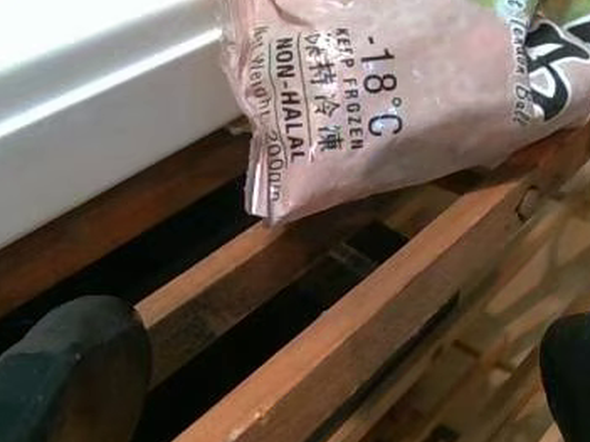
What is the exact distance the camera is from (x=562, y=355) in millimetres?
95

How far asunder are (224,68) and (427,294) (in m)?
0.07

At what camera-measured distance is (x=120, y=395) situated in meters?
0.09

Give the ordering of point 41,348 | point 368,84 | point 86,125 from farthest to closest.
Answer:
point 86,125, point 368,84, point 41,348

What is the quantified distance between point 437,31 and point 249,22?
3.3cm

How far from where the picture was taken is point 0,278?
140 mm

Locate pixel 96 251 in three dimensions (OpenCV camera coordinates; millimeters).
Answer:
(-46, 7, 156)

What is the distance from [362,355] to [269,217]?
0.097 ft

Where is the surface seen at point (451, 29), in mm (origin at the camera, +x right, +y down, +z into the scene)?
(27, -33, 119)

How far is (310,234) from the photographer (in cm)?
14.5

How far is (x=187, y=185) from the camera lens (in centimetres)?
16.9

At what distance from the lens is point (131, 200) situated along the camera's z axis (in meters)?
0.16

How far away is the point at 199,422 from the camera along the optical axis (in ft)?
0.32

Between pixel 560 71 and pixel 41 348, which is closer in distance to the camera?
pixel 41 348

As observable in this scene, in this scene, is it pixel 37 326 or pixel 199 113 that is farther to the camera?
pixel 199 113

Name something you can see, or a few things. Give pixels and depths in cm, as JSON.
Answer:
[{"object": "wooden rack", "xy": [308, 377], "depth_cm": 10.9}, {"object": "frozen food bag", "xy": [458, 7], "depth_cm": 12.0}]

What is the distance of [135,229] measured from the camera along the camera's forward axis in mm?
161
